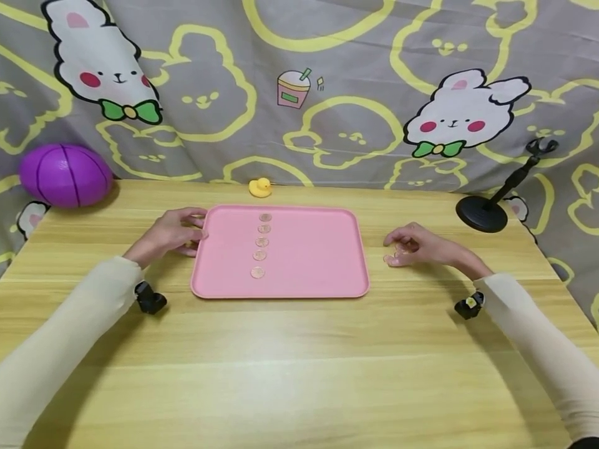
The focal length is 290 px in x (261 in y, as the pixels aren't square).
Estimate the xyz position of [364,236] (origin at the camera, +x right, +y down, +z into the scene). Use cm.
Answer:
(13.4, 2.7, 59.2)

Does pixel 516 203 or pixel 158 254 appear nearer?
pixel 158 254

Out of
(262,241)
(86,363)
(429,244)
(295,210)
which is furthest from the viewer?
(295,210)

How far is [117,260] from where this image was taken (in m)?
0.380

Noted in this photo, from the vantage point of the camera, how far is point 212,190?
64.6 centimetres

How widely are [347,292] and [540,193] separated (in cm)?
50.3

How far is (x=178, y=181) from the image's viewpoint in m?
0.652

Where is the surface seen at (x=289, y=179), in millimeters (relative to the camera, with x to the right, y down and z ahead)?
(-22, -113, 656)

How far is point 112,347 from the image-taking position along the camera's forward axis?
1.392 feet

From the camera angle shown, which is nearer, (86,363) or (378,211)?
(86,363)

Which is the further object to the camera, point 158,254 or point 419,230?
point 419,230

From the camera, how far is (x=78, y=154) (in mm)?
505

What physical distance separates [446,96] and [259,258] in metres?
0.468

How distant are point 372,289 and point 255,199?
1.053ft

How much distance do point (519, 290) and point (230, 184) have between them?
0.570 meters

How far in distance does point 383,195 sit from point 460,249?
258 mm

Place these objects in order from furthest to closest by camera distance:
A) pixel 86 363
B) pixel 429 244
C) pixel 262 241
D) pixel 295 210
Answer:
pixel 295 210 > pixel 262 241 > pixel 429 244 > pixel 86 363

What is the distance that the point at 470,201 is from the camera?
26.22 inches

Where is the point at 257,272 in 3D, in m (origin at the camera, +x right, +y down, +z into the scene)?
(-0.074, 0.095, 0.513)

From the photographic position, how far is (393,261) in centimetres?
55.0

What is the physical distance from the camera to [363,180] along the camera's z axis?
0.666 meters

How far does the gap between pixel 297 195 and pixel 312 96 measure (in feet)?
0.782

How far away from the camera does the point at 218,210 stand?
601 millimetres
